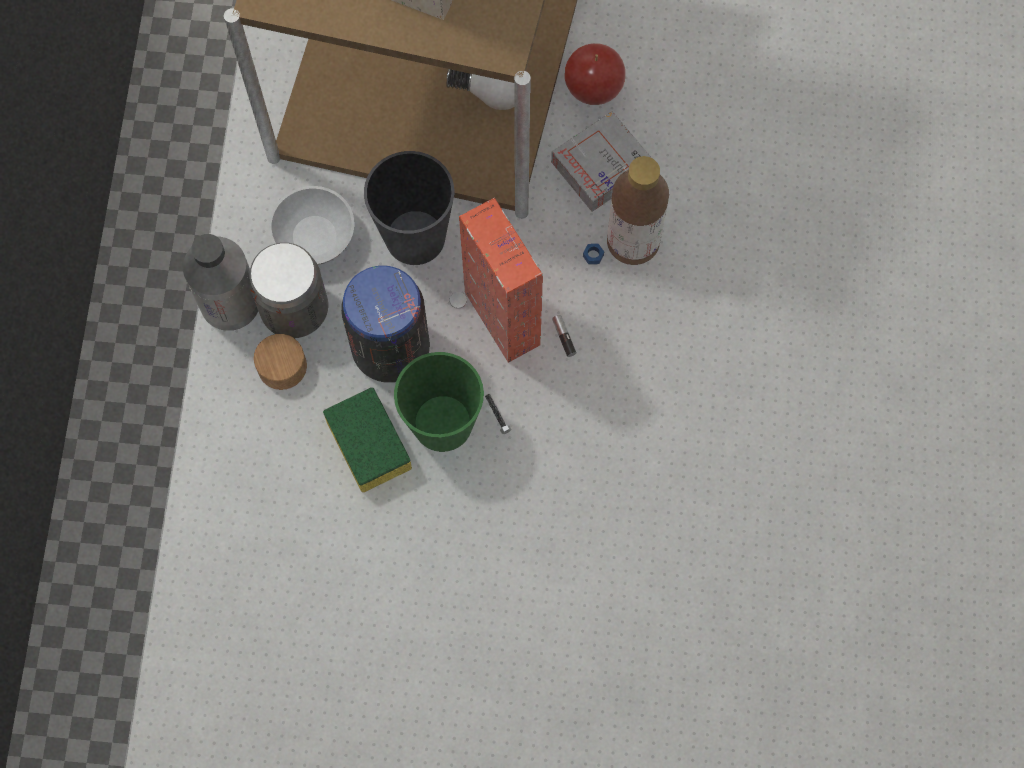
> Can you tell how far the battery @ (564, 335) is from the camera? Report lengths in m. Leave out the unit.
1.78
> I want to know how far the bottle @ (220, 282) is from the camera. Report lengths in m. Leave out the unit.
1.70
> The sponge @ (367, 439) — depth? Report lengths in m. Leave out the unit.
1.72
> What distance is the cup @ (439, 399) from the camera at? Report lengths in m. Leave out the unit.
1.77
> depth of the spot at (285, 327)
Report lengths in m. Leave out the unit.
1.76
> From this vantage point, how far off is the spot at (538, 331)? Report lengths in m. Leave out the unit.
1.75
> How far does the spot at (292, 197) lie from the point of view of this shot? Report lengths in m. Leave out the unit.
1.82
